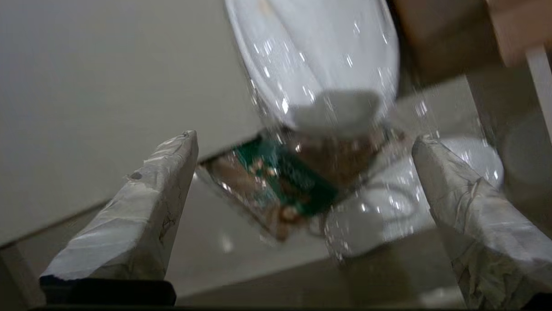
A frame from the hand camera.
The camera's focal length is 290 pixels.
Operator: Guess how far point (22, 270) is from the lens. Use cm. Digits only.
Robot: 68.2
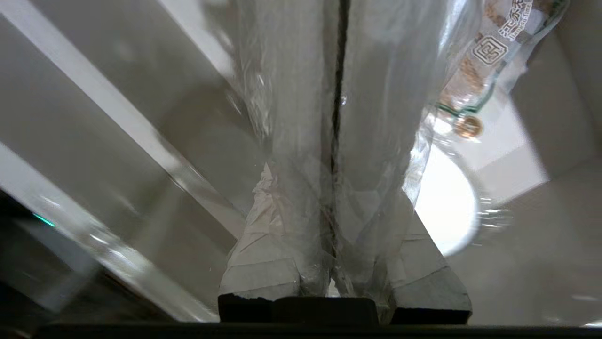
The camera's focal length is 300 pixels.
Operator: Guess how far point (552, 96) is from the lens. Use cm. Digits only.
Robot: 29.2
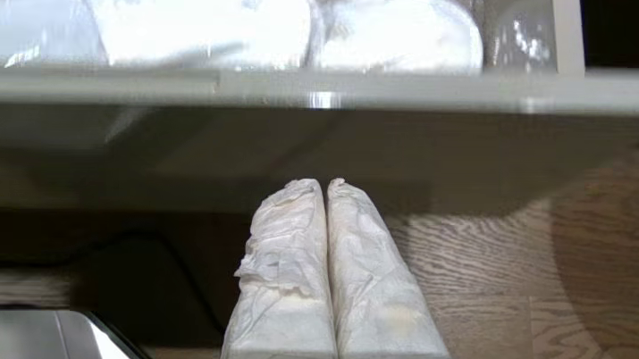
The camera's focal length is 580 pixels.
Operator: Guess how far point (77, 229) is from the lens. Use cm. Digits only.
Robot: 82.4
